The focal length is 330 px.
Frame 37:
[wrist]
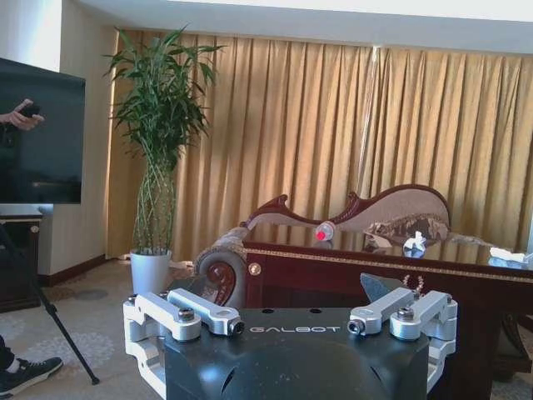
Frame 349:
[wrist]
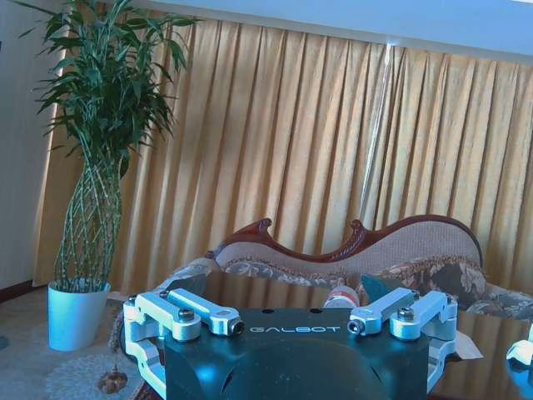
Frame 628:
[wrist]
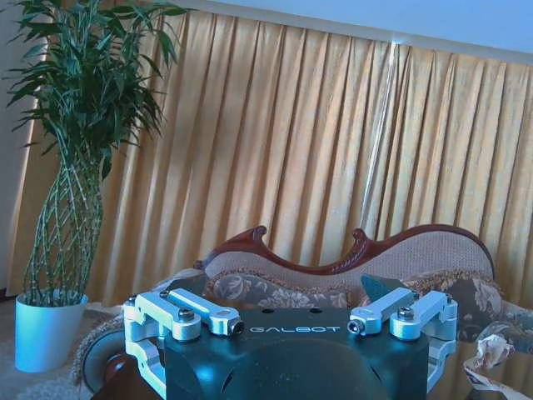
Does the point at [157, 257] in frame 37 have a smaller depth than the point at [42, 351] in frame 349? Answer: no
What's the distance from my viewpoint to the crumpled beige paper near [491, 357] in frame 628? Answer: about 0.48 metres
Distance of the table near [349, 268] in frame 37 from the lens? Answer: about 1.13 metres
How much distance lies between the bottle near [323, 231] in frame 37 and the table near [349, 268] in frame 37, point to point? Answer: about 0.17 metres
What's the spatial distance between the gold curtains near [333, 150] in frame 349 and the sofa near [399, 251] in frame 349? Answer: about 0.98 metres
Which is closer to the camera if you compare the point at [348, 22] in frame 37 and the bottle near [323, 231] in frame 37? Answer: the bottle near [323, 231] in frame 37
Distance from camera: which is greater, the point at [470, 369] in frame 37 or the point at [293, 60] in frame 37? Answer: the point at [293, 60] in frame 37
